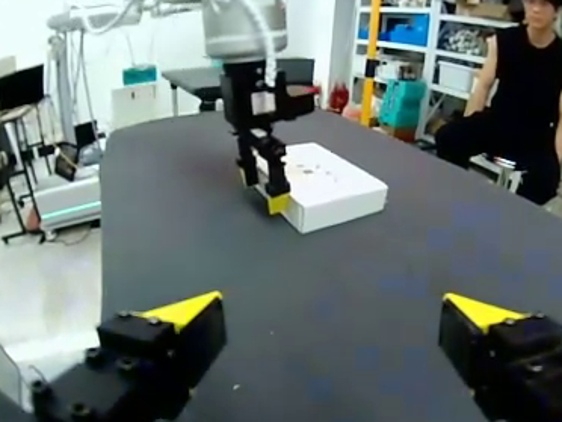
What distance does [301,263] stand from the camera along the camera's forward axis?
0.356 meters

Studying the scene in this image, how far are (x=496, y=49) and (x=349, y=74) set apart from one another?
2.770 metres

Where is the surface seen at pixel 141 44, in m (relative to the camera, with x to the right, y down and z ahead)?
(-1.422, -1.540, 2.551)

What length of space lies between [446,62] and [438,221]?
8.819 ft

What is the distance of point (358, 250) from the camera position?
376mm

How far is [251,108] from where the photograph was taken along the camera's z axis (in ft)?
1.129

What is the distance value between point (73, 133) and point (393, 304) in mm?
2089

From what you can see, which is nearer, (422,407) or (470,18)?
(422,407)

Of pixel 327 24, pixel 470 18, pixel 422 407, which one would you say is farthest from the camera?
pixel 327 24

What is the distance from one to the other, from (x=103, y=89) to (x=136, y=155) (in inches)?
104.74

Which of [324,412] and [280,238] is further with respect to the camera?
[280,238]

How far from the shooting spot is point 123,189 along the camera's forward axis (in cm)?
50.0

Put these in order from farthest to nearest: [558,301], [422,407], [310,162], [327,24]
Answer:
[327,24] → [310,162] → [558,301] → [422,407]

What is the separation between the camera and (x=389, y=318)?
0.281 meters

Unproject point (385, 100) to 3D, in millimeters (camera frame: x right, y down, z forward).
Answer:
(978, -1036, 2733)

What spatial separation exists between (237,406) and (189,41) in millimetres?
3258

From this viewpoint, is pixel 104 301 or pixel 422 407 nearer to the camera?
pixel 422 407

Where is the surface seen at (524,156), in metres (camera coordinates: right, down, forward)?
(1.081, -0.220, 1.090)

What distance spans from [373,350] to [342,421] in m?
0.075

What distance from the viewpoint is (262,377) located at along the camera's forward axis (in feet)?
0.753

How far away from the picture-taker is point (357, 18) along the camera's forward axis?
3.263 metres

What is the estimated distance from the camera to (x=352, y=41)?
349.2 centimetres

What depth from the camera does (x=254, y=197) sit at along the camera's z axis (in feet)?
1.608
